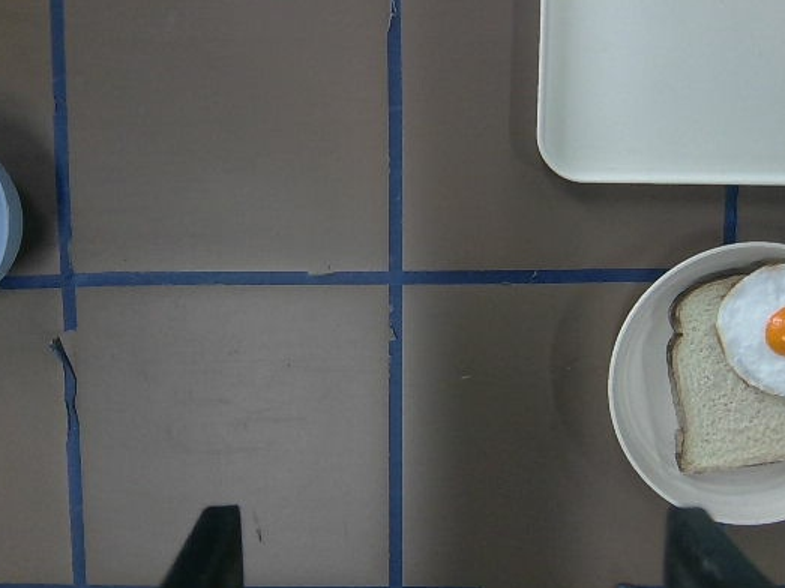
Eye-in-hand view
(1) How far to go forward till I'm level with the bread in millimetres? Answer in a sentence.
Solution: To be level with the bread, the gripper must still advance 322 millimeters.
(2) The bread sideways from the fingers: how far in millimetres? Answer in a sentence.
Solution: The left/right gap between the gripper fingers and the bread measures 225 millimeters to the right.
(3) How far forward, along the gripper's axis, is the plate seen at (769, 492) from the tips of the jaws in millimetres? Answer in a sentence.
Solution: Ignoring sideways offset, the plate seen at (769, 492) is ahead of the fingertips along the gripper's pointing direction by 324 millimeters.
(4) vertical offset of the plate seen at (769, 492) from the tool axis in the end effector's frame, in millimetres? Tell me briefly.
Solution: You'd move 136 millimeters down.
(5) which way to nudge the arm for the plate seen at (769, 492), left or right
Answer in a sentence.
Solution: To bring the tool in line with the plate seen at (769, 492), nudge it right.
